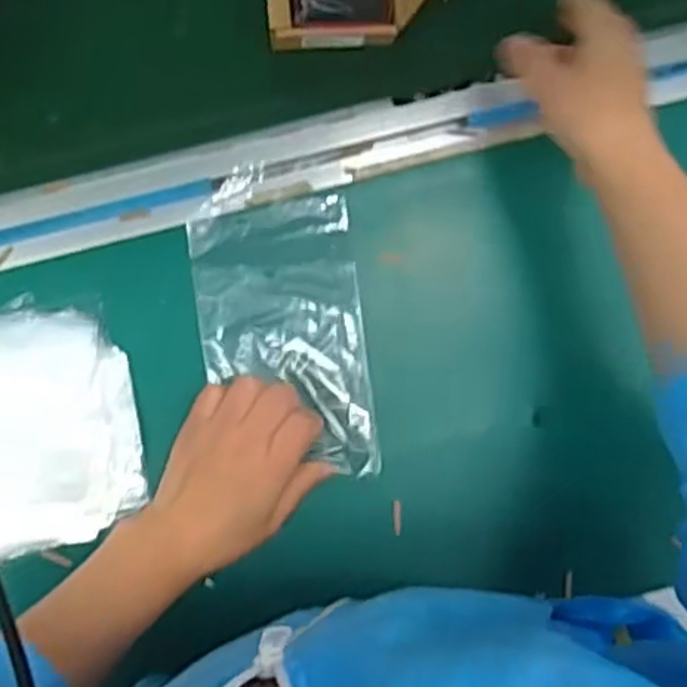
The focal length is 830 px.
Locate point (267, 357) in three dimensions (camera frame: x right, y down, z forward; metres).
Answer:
(-0.050, 0.008, 0.529)

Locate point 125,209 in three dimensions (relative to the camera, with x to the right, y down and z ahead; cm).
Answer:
(-14.2, -8.7, 52.6)

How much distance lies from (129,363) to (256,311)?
87mm

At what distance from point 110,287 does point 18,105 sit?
0.135 metres

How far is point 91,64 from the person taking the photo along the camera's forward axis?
532mm

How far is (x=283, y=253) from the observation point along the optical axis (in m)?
0.531

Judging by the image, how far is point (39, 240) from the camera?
0.522m

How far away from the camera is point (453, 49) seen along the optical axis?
0.542 m

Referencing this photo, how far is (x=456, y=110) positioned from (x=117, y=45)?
0.745ft

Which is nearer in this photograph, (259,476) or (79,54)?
(259,476)

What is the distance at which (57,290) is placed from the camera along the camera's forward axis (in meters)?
0.517

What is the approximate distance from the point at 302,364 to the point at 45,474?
174mm

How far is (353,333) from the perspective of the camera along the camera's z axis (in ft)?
1.751

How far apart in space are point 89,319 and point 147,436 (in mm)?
82

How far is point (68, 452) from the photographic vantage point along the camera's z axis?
0.507 metres

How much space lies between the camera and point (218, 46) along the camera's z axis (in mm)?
547

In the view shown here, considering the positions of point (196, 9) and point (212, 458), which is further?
point (196, 9)

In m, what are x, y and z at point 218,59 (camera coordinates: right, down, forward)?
(-0.086, -0.191, 0.548)

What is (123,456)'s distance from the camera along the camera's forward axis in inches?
20.17

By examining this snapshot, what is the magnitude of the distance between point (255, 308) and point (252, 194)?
73 mm

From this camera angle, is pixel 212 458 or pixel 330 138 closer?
pixel 212 458
